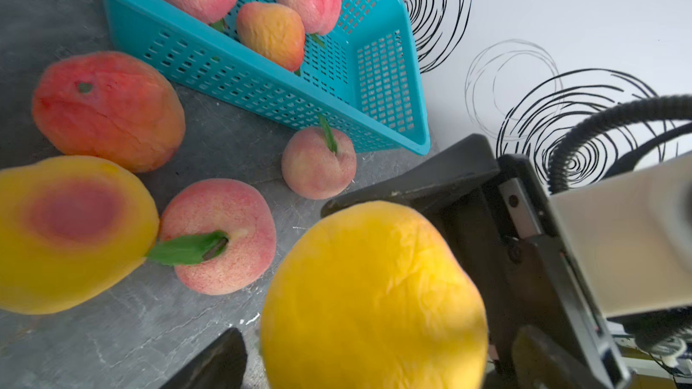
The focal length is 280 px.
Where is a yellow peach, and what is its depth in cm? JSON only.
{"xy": [371, 317], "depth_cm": 7.5}
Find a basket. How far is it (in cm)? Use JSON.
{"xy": [256, 88], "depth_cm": 25.0}
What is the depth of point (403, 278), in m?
0.079
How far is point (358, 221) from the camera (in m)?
0.091
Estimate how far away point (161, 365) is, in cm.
19.7
